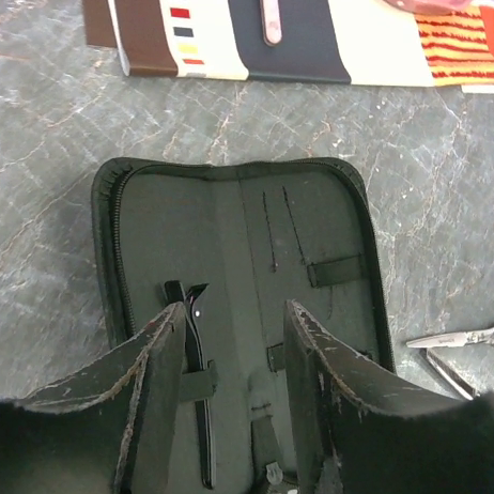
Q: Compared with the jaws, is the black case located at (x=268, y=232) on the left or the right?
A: right
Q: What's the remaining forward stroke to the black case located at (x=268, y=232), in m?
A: about 0.113 m
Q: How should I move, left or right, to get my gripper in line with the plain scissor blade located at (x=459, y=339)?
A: right
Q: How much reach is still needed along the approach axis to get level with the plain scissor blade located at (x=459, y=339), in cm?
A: about 8.5 cm
